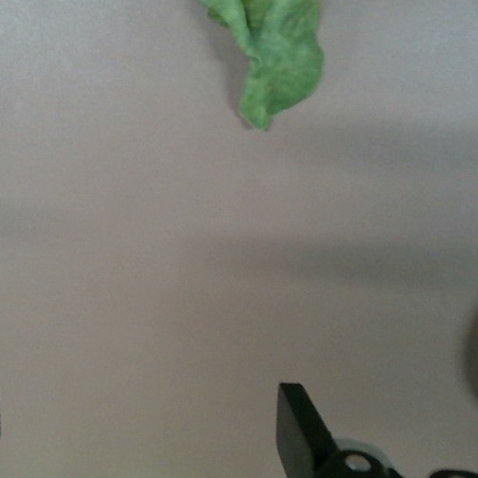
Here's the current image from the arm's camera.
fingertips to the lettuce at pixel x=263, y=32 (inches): 10
